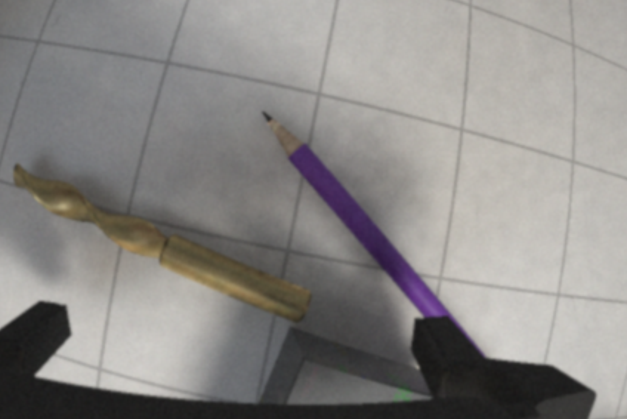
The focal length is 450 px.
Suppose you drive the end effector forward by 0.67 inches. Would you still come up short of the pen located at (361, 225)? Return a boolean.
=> true
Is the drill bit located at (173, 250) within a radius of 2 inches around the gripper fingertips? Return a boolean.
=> true
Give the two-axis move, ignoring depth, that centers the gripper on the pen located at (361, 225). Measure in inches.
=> 1.6 inches to the right / 1.0 inches up
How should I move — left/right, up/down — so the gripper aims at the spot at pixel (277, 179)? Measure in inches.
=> 0.5 inches to the right / 1.6 inches up
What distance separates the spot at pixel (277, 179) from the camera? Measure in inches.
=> 6.3 inches
